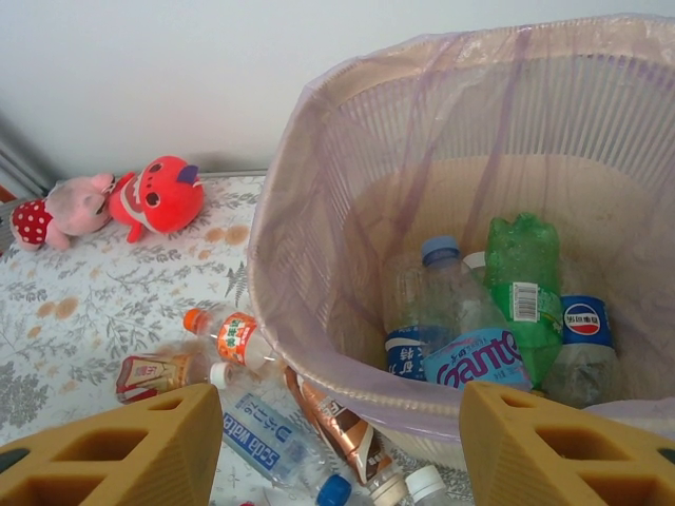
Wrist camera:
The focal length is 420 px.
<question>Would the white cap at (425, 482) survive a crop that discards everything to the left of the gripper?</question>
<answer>yes</answer>
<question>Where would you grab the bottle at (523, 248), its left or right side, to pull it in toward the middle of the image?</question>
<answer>left</answer>
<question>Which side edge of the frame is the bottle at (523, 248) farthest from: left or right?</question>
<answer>left</answer>
